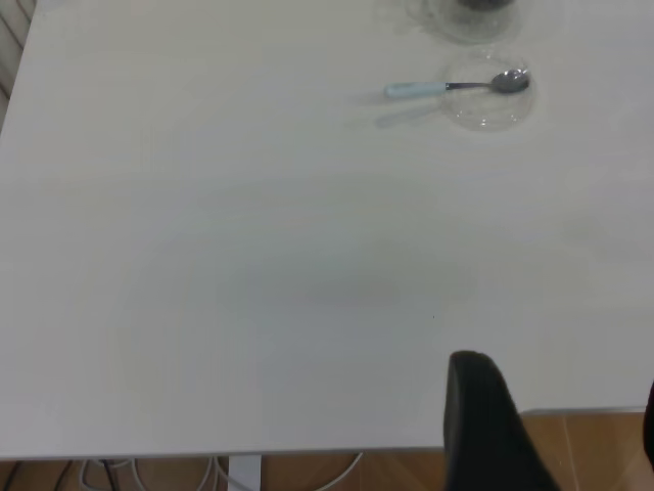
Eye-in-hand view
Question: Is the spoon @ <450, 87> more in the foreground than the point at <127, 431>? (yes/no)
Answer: no

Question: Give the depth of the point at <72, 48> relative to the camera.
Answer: approx. 609 mm

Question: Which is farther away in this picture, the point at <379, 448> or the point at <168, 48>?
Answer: the point at <168, 48>

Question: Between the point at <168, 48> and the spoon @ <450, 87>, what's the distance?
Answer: approx. 272 mm

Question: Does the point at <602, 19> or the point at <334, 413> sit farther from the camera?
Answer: the point at <602, 19>

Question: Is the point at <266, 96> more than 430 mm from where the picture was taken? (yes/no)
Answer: yes

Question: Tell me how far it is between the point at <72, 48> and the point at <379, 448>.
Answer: approx. 470 mm

